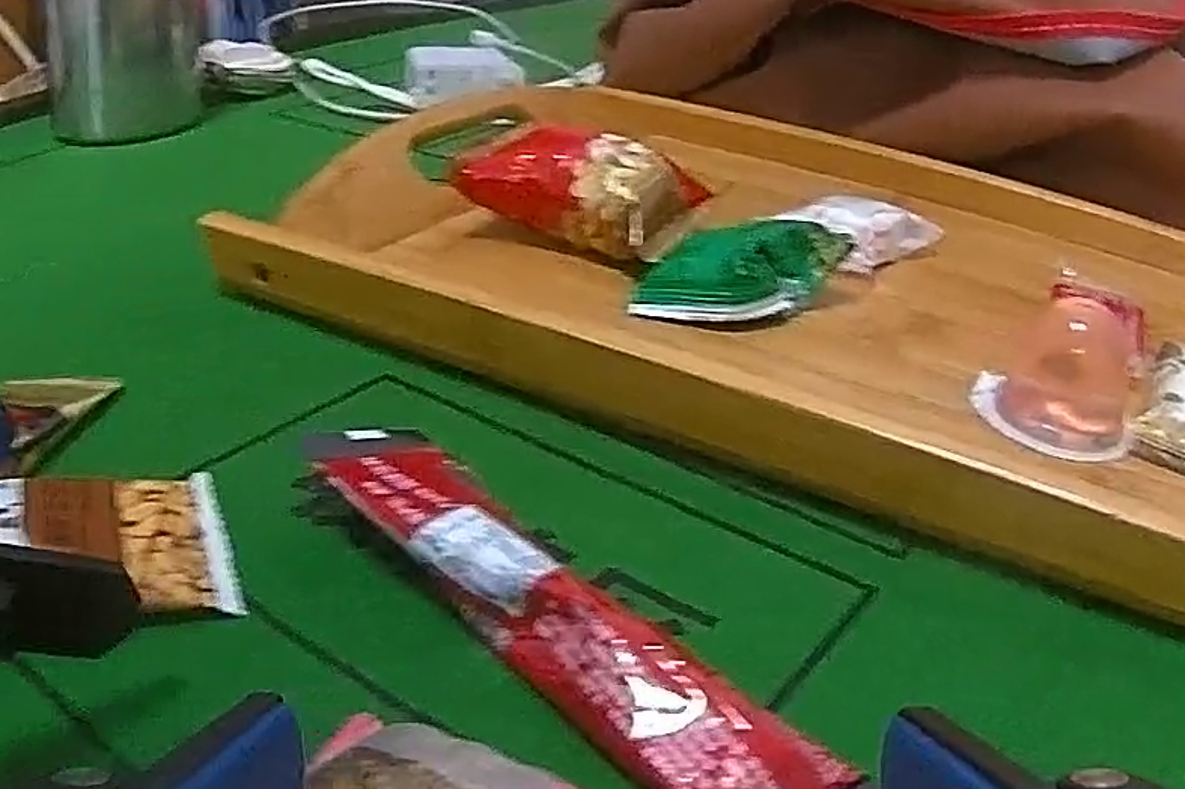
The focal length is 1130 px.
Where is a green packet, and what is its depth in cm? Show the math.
Pixel: (729, 274)
Edges: (634, 290), (844, 257)
Size in the image = sqrt((844 - 634)^2 + (290 - 257)^2) = 213 px
Real size ≈ 7.0 cm
Distance from the camera = focal length * real size / size in the image = 1130 * 7.0 / 213 = 37.1 cm
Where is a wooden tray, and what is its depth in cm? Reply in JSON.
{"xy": [905, 357], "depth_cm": 33.7}
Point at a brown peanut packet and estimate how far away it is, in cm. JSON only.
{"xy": [169, 539], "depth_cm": 24.1}
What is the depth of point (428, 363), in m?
0.336
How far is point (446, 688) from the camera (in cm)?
21.9
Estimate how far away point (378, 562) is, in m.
0.253
